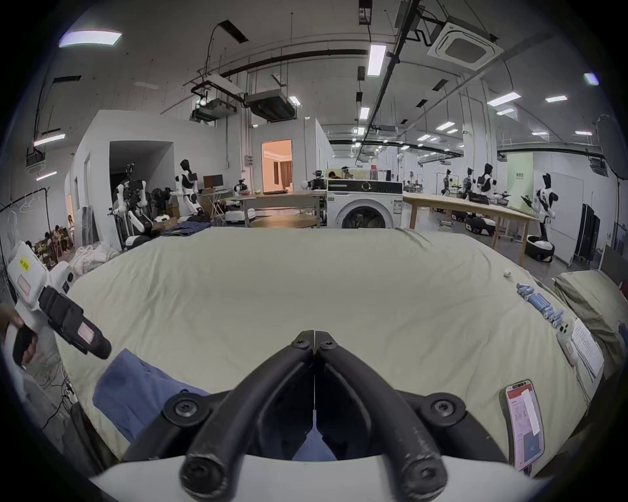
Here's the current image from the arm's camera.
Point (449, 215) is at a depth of 177.1 inches.
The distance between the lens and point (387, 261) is 22.6 inches.
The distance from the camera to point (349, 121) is 271.4 inches.
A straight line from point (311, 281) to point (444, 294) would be 13.6 inches long.
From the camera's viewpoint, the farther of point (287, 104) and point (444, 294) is point (287, 104).
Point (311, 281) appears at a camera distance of 18.8 inches.
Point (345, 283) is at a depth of 18.3 inches.
